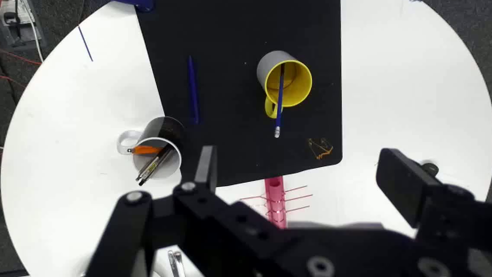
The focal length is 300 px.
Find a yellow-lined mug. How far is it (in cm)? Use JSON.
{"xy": [297, 80], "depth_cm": 56.6}
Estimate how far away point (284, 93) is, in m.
0.576
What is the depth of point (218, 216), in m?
0.094
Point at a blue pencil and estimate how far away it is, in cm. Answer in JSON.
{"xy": [279, 102], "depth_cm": 51.0}
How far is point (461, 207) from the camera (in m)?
0.108
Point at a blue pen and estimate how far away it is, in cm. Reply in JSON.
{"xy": [191, 65], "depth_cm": 56.4}
